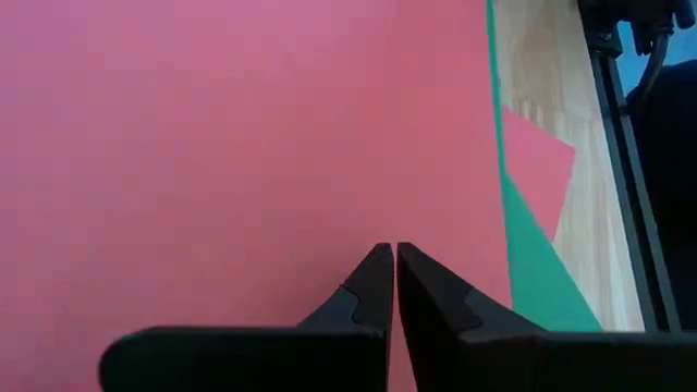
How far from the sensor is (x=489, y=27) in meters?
0.185

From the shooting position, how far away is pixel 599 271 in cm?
14.8

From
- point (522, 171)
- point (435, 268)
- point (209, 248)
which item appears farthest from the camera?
point (522, 171)

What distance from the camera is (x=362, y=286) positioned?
0.240 feet

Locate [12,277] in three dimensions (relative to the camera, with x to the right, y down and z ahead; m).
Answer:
(-0.092, 0.021, 0.095)

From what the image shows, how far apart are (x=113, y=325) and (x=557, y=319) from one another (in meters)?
0.150

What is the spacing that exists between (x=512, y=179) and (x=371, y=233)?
0.071m

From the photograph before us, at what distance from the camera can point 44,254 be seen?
98 millimetres

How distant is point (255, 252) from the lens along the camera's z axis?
4.45 inches

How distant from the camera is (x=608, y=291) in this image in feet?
0.477

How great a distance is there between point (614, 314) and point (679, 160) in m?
0.100

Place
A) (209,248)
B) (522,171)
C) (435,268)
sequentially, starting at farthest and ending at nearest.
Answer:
(522,171) → (209,248) → (435,268)

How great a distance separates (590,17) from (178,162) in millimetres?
245

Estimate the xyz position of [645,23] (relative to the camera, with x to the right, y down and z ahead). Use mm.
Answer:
(157, -94, 186)

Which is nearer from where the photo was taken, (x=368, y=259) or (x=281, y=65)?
(x=368, y=259)

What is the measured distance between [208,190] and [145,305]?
1.53 inches

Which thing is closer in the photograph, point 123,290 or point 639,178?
point 123,290

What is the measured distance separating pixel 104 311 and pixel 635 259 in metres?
0.205

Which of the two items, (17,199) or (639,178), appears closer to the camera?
(17,199)

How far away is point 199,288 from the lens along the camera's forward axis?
10.5 cm

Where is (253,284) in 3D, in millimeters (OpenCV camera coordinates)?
(-31, 27, 110)

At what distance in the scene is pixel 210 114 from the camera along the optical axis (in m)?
0.125

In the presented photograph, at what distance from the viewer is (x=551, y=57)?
0.192m
